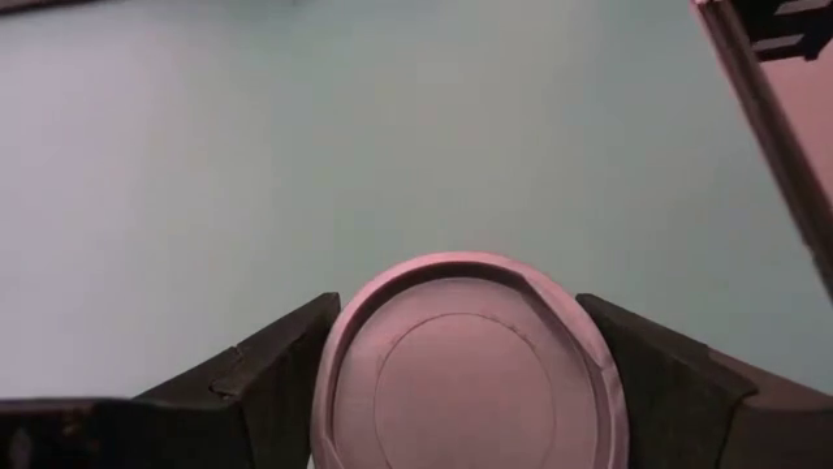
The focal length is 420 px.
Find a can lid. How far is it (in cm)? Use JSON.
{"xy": [470, 382], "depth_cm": 9.1}
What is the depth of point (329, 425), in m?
0.087
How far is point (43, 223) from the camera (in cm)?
28.5
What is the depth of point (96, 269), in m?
0.265
